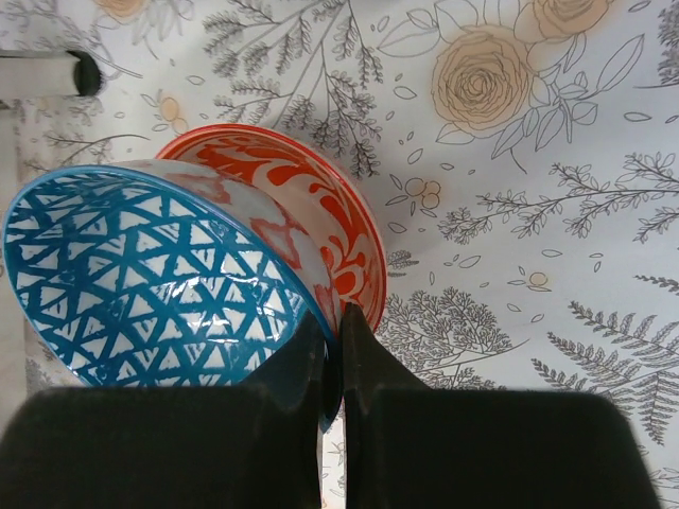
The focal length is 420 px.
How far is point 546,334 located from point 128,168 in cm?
19.5

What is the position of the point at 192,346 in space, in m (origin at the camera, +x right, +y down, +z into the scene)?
(-0.060, 0.036, 0.170)

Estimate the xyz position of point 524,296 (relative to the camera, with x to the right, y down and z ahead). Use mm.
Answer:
(89, 18, 200)

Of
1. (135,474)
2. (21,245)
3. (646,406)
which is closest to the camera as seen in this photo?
(135,474)

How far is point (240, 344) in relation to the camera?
169mm

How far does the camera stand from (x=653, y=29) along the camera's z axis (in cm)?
14.4

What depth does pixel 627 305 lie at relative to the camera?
0.186 metres

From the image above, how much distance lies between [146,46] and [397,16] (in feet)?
0.423

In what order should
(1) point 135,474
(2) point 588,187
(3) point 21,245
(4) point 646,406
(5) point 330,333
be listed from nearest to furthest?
(1) point 135,474
(5) point 330,333
(3) point 21,245
(2) point 588,187
(4) point 646,406

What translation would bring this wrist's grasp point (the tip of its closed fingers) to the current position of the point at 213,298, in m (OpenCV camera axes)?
(-0.049, -0.003, 0.019)

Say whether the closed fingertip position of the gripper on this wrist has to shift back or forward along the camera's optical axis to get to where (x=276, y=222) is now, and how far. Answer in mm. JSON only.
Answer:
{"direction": "back", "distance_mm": 32}

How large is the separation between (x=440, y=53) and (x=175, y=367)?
16.7cm

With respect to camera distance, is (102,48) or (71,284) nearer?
(71,284)

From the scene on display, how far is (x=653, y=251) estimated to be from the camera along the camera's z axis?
17.3 cm

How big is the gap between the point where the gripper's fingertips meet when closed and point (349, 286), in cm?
3.3

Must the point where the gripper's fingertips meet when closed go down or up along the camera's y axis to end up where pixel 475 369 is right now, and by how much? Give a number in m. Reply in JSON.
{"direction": "down", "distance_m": 0.041}

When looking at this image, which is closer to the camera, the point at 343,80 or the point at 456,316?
the point at 343,80

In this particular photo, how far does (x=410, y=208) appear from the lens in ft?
0.658

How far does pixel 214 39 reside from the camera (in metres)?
0.197

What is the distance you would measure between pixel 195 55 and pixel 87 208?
10.4 centimetres

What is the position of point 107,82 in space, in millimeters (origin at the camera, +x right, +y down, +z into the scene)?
(-128, -97, 227)

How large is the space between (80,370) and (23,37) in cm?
19.9

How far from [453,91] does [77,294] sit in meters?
0.169

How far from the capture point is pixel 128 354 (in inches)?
6.50

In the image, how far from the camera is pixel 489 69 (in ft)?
0.542

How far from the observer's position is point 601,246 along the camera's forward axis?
7.07 inches

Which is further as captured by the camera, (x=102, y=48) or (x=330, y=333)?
(x=102, y=48)
